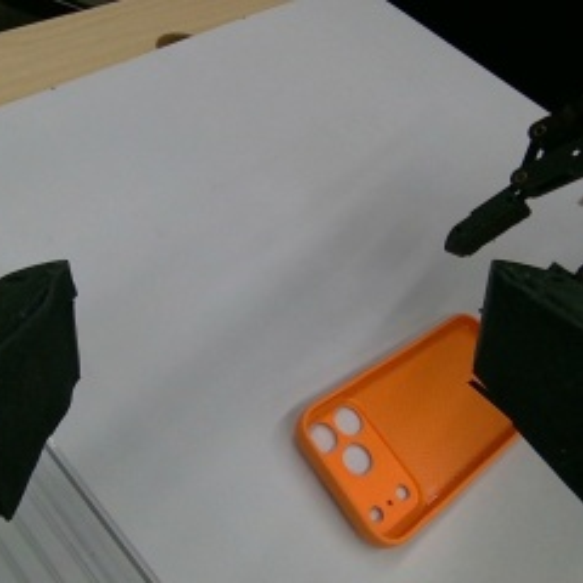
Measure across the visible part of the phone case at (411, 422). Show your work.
Actual size: about 7.6 cm
Edge pixels: (376, 366), (456, 493)
Size in pixels = sqrt((456 - 376)^2 + (493 - 366)^2) = 150 px
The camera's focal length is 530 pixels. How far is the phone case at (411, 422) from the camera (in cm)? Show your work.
Depth = focal length * actual size / size in pixels = 530 * 7.6 / 150 = 26.9 cm
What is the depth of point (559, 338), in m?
0.080
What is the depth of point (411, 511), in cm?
26.1
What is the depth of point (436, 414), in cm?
29.7
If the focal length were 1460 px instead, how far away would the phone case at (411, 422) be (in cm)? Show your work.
Depth = focal length * actual size / size in pixels = 1460 * 7.6 / 150 = 74.0 cm
